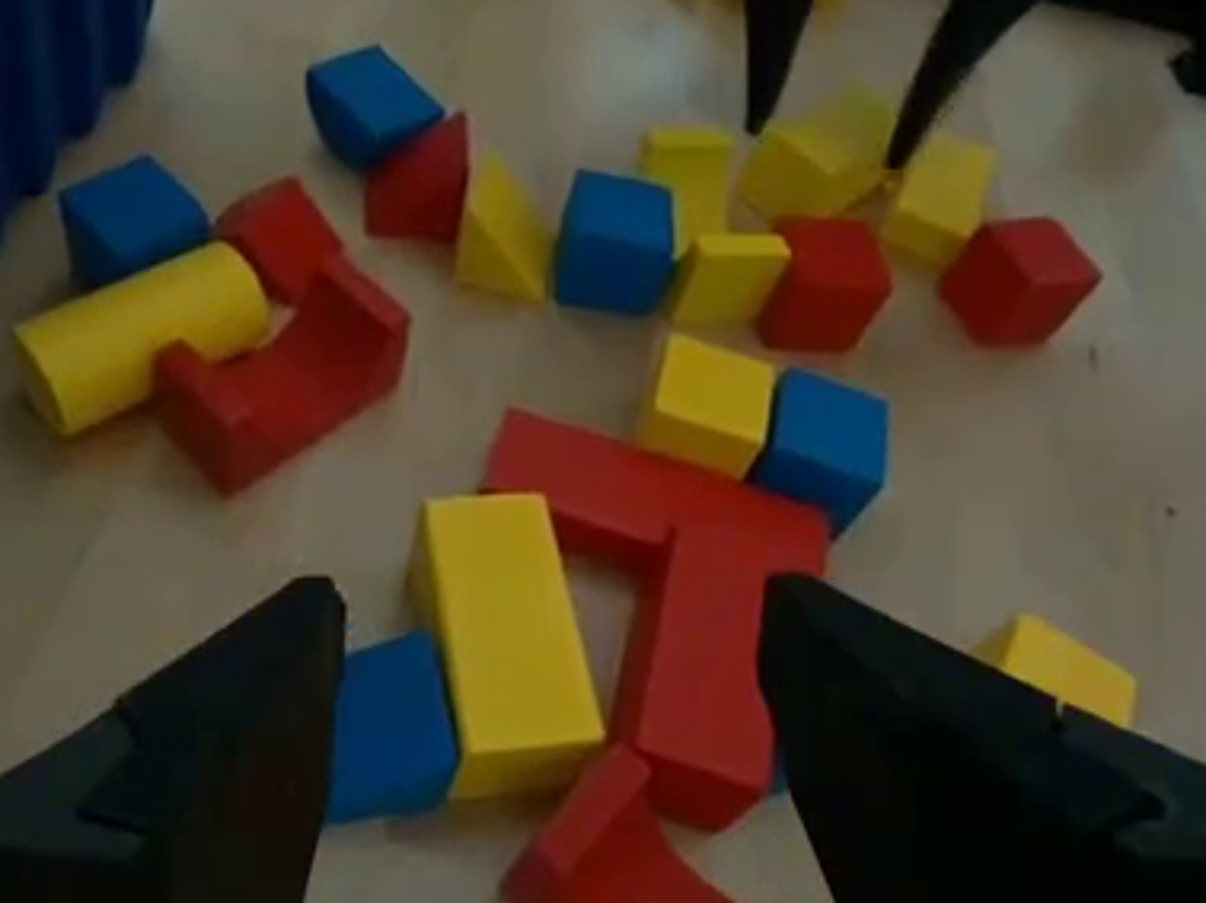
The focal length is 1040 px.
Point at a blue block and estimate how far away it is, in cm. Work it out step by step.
Location: (397, 735)
Endpoints: (392, 639), (392, 812)
Size in the image = 812 - 639 = 173 px
Real size: about 3.5 cm
Depth = focal length * real size / size in the image = 1040 * 3.5 / 173 = 21.0 cm
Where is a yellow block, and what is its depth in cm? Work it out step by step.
Location: (489, 563)
Endpoints: (479, 499), (532, 790)
Size in the image = sqrt((532 - 479)^2 + (790 - 499)^2) = 296 px
Real size: about 6.5 cm
Depth = focal length * real size / size in the image = 1040 * 6.5 / 296 = 22.8 cm
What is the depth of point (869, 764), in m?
0.083
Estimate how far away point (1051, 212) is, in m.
0.402
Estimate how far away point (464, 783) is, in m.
0.215
